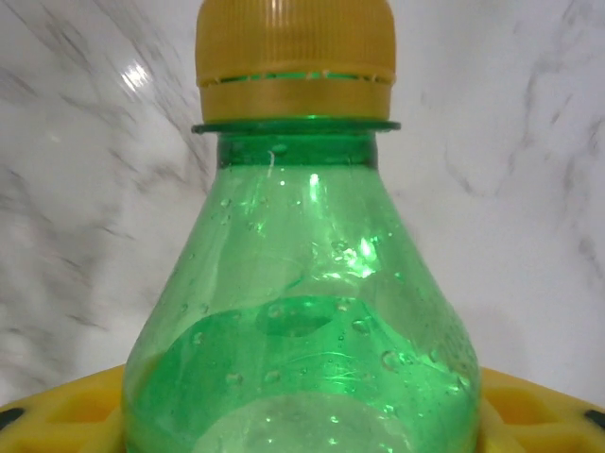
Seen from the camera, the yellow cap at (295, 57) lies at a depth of 0.062 meters.
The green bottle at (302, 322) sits 0.058 meters from the camera.
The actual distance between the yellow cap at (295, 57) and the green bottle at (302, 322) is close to 0.043 meters.
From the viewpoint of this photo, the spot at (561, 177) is 0.163 meters away.
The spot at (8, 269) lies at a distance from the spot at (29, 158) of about 0.046 meters.
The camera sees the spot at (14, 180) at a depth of 0.149 meters.
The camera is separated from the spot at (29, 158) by 0.149 meters.
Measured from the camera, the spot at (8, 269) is 0.151 meters away.
